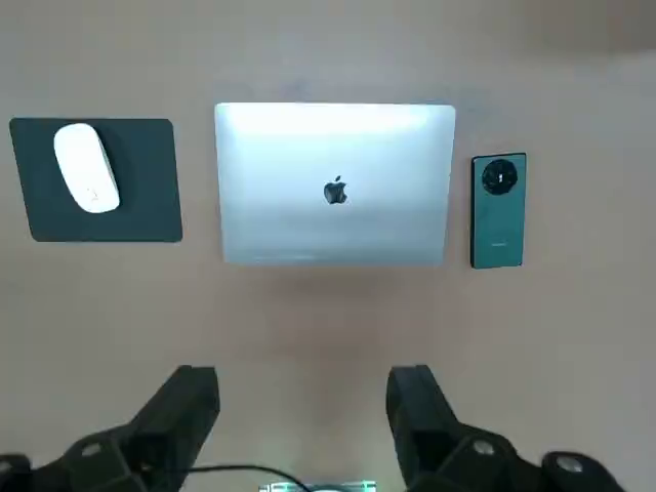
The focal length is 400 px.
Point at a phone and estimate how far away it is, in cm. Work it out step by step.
Position in the image: (500, 232)
Opposite edges: (497, 267), (498, 155)
Size in pixels = sqrt((498 - 497)^2 + (267 - 155)^2) = 112 px
Physical size ≈ 15.6 cm
Depth = focal length * physical size / size in pixels = 400 * 15.6 / 112 = 55.7 cm
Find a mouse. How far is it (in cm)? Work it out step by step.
Position in the image: (89, 170)
Opposite edges: (71, 124), (100, 212)
Size in pixels = sqrt((100 - 71)^2 + (212 - 124)^2) = 93 px
Physical size ≈ 11.3 cm
Depth = focal length * physical size / size in pixels = 400 * 11.3 / 93 = 48.6 cm
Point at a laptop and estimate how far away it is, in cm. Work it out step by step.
Position in the image: (337, 220)
Opposite edges: (218, 183), (449, 183)
Size in pixels = 449 - 218 = 231 px
Physical size ≈ 30.7 cm
Depth = focal length * physical size / size in pixels = 400 * 30.7 / 231 = 53.2 cm
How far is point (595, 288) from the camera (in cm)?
58.6
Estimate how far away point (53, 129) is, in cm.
50.7
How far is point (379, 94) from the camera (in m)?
0.507
